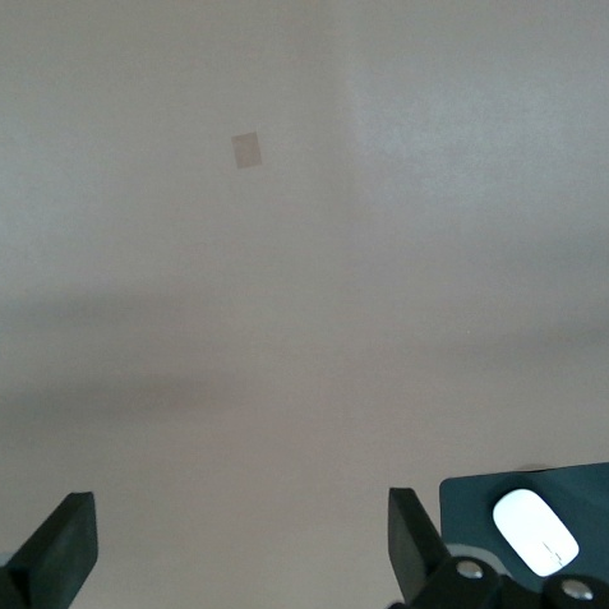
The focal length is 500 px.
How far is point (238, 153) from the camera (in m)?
0.458
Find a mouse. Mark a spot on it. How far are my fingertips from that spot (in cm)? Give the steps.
Where the fingertips would meet: at (244, 499), depth: about 16.4 cm
Mouse: at (536, 531), depth: about 51.9 cm
Ahead = object depth - fingertip depth = 51.9 - 16.4 = 35.5 cm
Right of the fingertips: about 28.7 cm
Down from the fingertips: about 17.0 cm
Total distance = sqrt(ahead^2 + right^2 + down^2) = sqrt(35.5^2 + 28.7^2 + 17.0^2) = 48.7 cm
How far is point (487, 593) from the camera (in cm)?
9.6
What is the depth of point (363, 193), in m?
0.468
